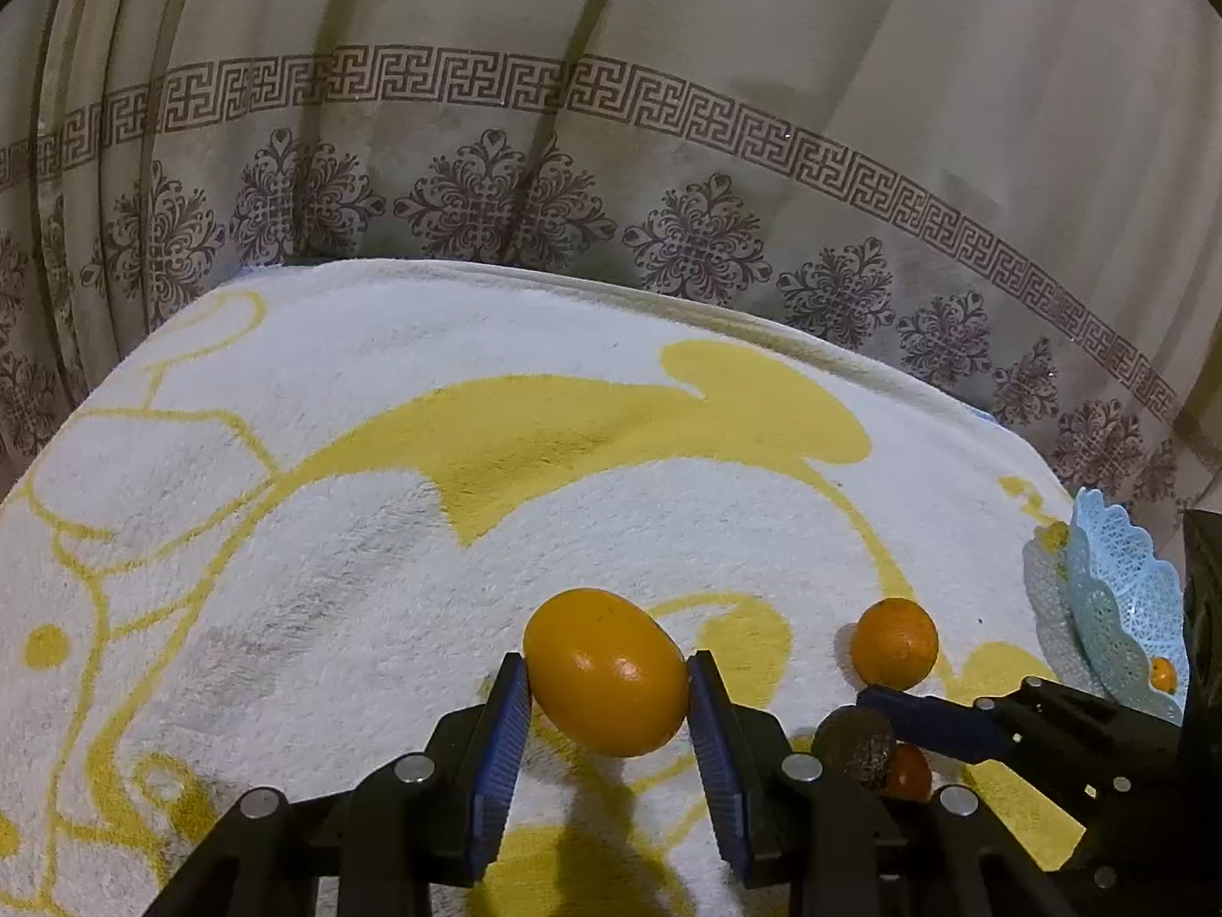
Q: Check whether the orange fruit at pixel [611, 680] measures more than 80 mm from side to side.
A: Nope
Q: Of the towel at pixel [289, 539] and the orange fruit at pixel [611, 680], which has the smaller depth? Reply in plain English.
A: Going with the orange fruit.
